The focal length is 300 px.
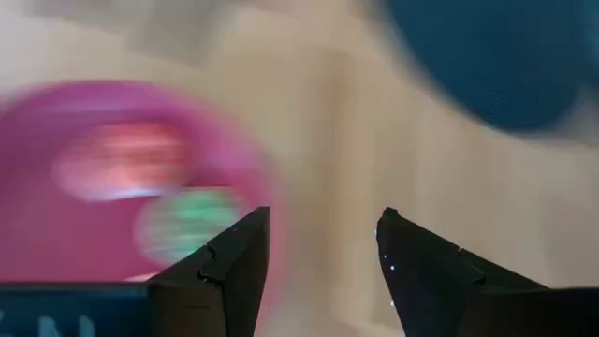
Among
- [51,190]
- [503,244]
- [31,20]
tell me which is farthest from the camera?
[503,244]

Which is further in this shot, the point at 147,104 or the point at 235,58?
the point at 235,58

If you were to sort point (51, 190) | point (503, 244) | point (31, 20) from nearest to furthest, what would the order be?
point (51, 190), point (31, 20), point (503, 244)

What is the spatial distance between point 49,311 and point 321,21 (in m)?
0.299

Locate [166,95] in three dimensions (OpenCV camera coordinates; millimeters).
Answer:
(-92, -51, 205)

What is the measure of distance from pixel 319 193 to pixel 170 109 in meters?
0.124

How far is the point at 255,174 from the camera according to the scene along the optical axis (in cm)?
21.1

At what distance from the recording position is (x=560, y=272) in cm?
28.0

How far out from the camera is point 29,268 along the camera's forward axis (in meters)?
0.174

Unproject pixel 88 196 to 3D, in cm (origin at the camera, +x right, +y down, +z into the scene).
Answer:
(-13.6, 1.6, 19.1)

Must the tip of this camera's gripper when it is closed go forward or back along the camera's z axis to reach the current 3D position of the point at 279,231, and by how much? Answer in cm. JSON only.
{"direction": "forward", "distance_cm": 11.2}

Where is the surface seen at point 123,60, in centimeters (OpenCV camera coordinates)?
(-13.3, -8.3, 22.4)

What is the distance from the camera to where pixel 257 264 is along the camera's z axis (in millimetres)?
84

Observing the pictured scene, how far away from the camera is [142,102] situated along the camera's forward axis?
20.5cm

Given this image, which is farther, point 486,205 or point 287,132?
point 486,205

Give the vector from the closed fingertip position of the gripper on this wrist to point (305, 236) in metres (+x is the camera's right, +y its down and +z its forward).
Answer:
(-0.007, 0.029, 0.117)

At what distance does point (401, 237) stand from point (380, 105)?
213mm

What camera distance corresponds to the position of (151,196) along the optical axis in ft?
0.661

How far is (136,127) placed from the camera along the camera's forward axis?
0.672 feet

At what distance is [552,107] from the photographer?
33.8 centimetres

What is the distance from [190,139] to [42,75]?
109mm

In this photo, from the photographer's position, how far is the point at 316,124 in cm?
25.4

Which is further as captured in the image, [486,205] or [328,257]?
[486,205]

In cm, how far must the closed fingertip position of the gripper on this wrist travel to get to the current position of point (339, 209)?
13.2

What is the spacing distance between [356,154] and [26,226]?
0.228 meters

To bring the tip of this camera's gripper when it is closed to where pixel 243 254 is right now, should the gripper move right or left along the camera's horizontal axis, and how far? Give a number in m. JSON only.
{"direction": "left", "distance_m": 0.024}

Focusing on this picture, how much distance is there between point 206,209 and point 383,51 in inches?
8.82
